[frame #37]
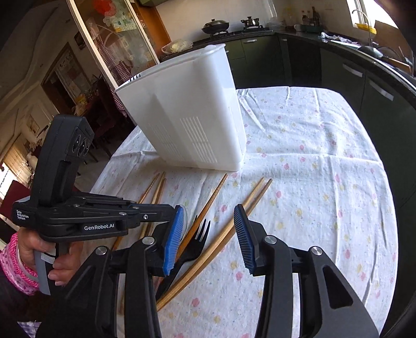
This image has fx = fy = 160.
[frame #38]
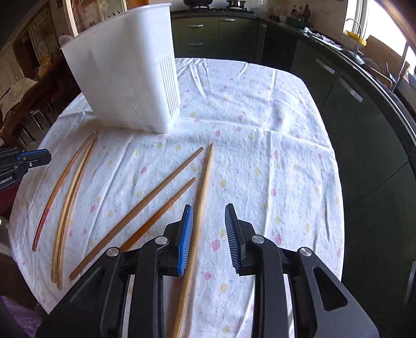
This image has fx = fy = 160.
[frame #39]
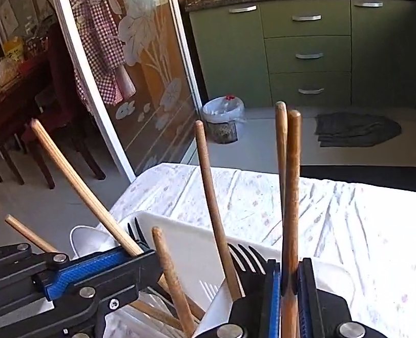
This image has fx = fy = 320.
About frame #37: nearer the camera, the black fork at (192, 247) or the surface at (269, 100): The black fork at (192, 247)
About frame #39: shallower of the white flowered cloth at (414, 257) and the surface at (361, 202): The white flowered cloth at (414, 257)
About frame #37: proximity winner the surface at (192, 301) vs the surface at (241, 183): The surface at (192, 301)
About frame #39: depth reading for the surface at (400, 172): 129 centimetres
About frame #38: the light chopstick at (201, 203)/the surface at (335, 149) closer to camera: The light chopstick at (201, 203)
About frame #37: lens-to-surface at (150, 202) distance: 24 centimetres
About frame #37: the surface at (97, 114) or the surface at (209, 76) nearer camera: The surface at (209, 76)
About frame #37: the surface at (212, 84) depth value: 13 centimetres
